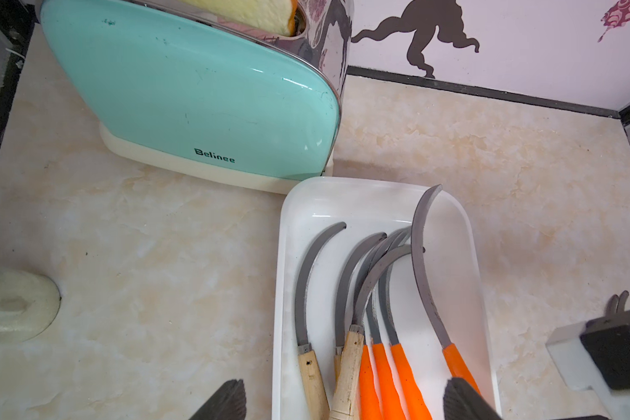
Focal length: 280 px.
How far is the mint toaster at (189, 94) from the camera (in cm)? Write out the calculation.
Physical span ≈ 23.8 cm
Edge pixels: (80, 94), (341, 94)
Span in pixels = 341 - 80 = 261 px
Distance = focal length · physical span / span in pixels = 280 · 23.8 / 261 = 25.5 cm
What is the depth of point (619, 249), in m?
0.54
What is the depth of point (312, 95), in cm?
24.1
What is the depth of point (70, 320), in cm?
29.0
